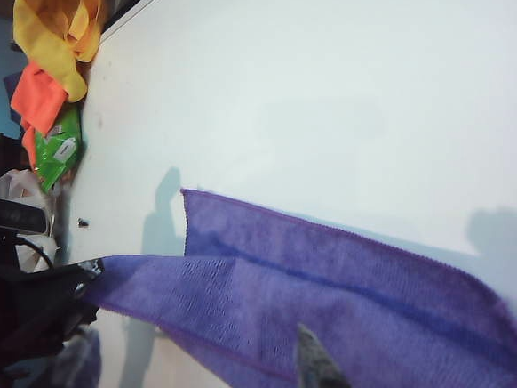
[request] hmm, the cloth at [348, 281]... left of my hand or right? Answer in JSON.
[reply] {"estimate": "right"}
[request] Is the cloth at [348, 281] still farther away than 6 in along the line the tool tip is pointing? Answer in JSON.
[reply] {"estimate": false}
